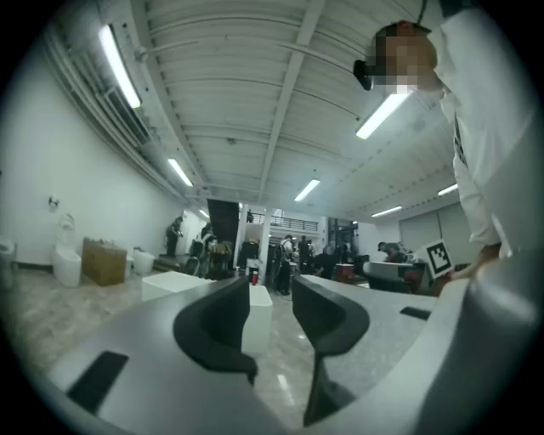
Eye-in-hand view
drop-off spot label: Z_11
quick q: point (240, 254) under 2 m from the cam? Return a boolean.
False
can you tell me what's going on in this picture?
it's a fisheye view of a big indoor workspace with dark gripper jaws in front, a person in a white shirt leaning in on the right, and more people and equipment in the background.
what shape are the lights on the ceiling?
they're long, thin, straight strips.
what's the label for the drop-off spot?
it's Z_11
